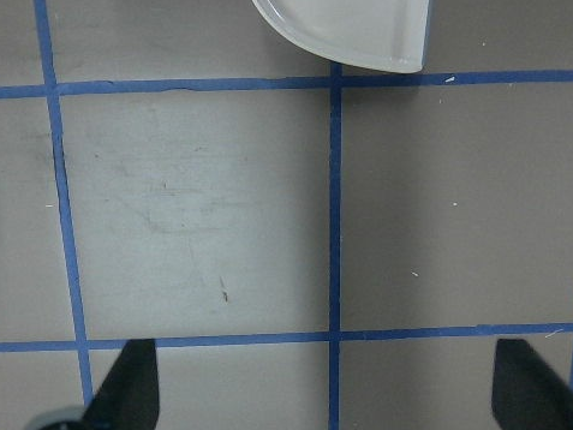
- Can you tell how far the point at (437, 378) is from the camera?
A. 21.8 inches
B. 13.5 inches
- A. 21.8 inches
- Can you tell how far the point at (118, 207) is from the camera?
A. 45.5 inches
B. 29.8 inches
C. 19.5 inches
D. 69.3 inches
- C. 19.5 inches
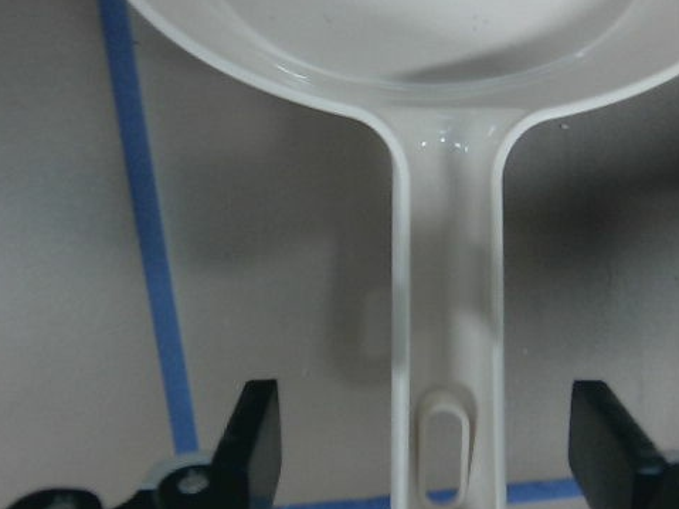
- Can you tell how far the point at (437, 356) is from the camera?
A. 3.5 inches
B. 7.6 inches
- B. 7.6 inches
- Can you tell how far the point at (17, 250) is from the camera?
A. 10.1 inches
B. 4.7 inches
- A. 10.1 inches
